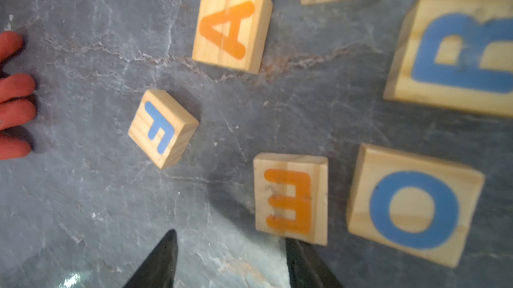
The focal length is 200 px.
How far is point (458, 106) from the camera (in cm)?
6.0
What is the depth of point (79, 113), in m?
0.156
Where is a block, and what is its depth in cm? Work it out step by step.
Location: (413, 194)
Edge pixels: (396, 248), (424, 156)
Span in pixels = √((424 - 396)² + (248 - 156)²) = 96 px
Physical span ≈ 3.0 cm
Depth = focal length · physical span / span in pixels = 200 · 3.0 / 96 = 6.2 cm
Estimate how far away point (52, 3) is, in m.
0.157
